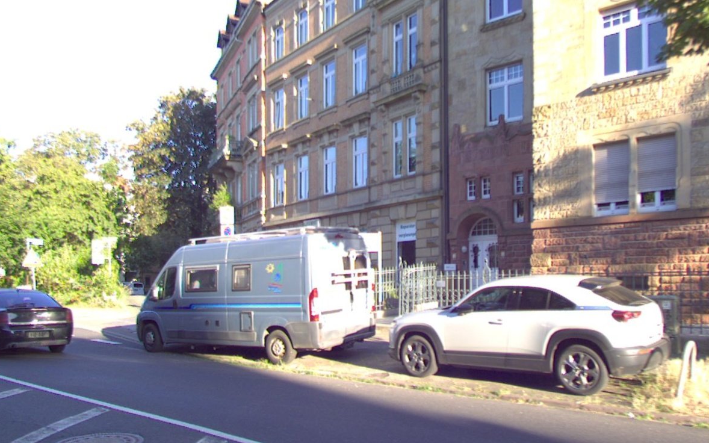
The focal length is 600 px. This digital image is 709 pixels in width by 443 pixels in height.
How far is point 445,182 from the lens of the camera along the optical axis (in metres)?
21.9

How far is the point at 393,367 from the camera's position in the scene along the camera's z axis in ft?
33.6

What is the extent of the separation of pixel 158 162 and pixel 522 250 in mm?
36760

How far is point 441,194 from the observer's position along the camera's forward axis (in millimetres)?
21857

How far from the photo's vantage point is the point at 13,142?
52.4 meters

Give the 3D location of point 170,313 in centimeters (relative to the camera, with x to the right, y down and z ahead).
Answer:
(-410, 200, 1323)

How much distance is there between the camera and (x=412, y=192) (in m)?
22.7

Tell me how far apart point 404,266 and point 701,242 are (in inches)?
327

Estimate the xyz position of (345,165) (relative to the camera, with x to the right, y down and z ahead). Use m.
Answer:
(-0.40, -2.39, 26.89)

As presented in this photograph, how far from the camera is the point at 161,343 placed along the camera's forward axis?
13571 millimetres

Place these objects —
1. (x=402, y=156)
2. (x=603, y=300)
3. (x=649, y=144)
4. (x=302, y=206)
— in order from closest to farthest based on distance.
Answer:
(x=603, y=300), (x=649, y=144), (x=402, y=156), (x=302, y=206)

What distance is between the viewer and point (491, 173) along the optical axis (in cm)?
2048

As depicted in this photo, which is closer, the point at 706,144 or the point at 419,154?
the point at 706,144

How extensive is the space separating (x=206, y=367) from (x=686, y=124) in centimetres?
1276

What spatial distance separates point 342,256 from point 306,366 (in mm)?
2208

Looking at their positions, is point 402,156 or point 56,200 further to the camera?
point 56,200

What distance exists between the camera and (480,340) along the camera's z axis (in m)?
8.88

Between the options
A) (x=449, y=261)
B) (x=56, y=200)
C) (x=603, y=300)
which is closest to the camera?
(x=603, y=300)

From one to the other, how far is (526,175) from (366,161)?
7.94 metres

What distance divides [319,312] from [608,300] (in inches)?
198

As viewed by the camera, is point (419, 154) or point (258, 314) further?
point (419, 154)

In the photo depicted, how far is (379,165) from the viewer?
24.8m

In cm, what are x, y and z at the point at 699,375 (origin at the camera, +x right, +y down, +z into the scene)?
(449, 195, 771)
